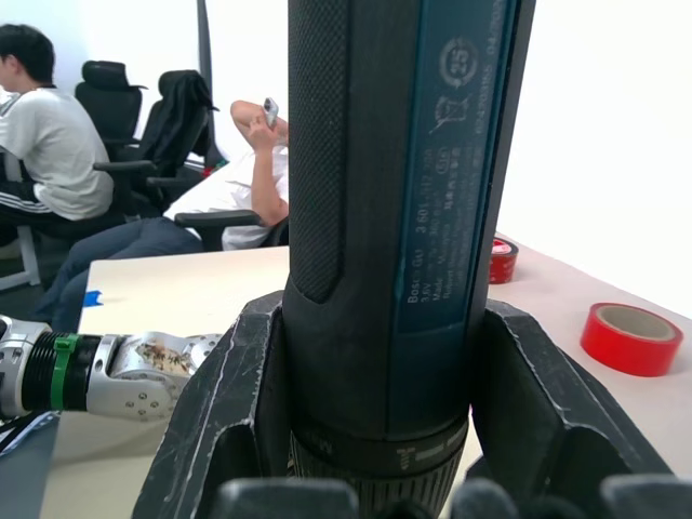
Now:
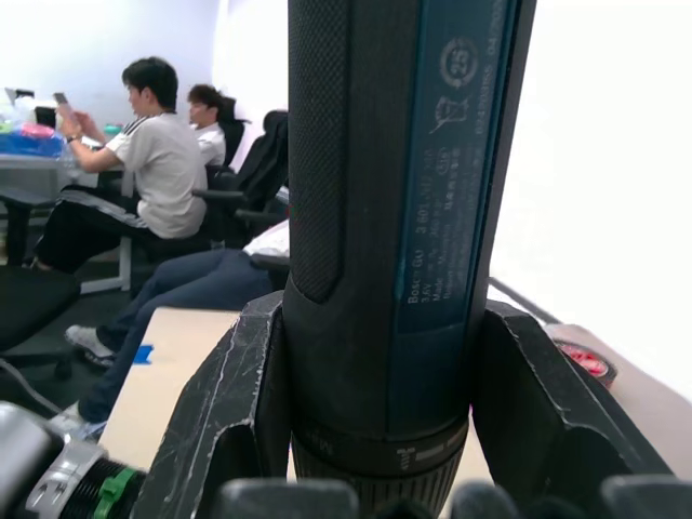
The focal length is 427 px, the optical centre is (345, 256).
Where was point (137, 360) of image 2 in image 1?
[87, 303]
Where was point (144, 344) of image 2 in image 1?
[90, 291]
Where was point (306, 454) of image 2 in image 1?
on the gripper
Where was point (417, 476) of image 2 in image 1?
on the gripper
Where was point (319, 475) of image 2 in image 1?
on the gripper
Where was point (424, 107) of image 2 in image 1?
on the gripper
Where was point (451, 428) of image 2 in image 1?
on the gripper
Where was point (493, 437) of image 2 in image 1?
on the gripper
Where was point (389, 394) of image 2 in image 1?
on the gripper
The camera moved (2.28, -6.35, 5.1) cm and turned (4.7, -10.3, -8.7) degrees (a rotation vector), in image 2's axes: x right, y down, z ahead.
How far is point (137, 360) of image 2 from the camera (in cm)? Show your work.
Match in image 1: (87, 303)
Lens distortion: small
Without the rotation = (87, 303) rotated by (-4.7, 10.3, 8.7) degrees = (174, 302)
Shift in y = 302 − 360 = -58 px
Pixels from centre = 302 − 256 = 46 px
Depth = (focal length × move down − pixels from centre × move ahead) / shift = (427 × (-6.35) − 46 × 5.1) / (-58) = (-2711.45 − 234.6) / (-58) = -2946.05 / (-58) = 50.8 cm
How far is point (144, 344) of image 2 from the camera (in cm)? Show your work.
Match in image 1: (90, 291)
Lens distortion: small
Without the rotation = (90, 291) rotated by (-4.7, 10.3, 8.7) degrees = (179, 291)
Shift in y = 291 − 344 = -53 px
Pixels from centre = 291 − 256 = 35 px
Depth = (focal length × move down − pixels from centre × move ahead) / shift = (427 × (-6.35) − 35 × 5.1) / (-53) = (-2711.45 − 178.5) / (-53) = -2889.95 / (-53) = 54.5 cm
